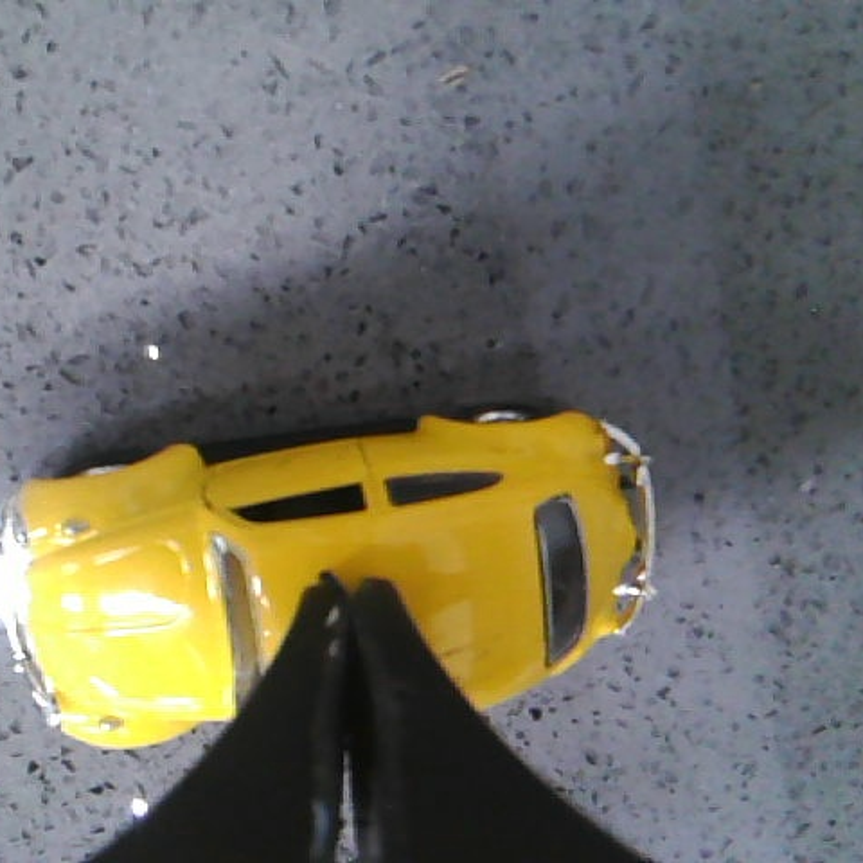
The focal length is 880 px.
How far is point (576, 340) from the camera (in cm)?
16.7
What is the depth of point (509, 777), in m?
0.074
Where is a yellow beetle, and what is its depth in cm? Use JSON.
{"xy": [162, 570], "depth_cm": 12.9}
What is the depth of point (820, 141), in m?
0.166
